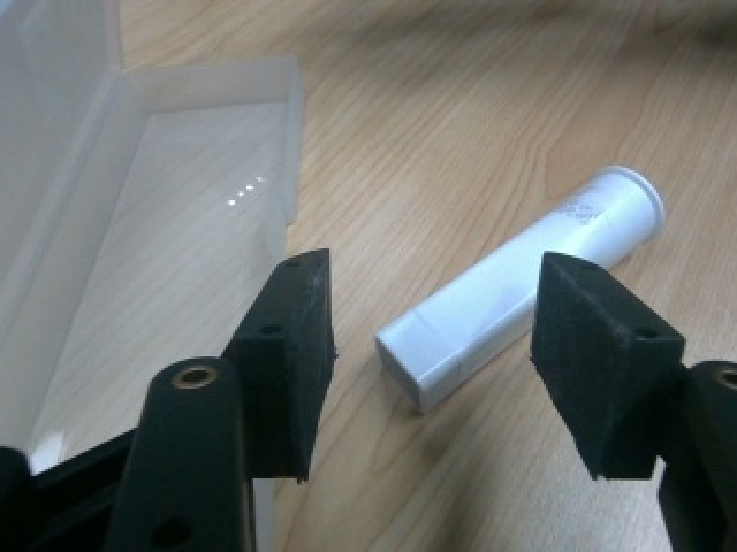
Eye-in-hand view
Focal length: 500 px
Input: The point at column 390, row 500 further away than the point at column 602, row 318? Return a boolean.
Output: True
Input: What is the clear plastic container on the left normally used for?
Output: It is normally used for holding or storing things.
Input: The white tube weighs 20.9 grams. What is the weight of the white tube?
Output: 20.9 grams
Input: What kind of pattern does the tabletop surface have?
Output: Wood grain
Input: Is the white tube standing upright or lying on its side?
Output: Lying on its side
Input: What is the distance between the camera and the point at column 270, row 194? (in inches) Tell me briefly.
Output: 7.3 inches or so.
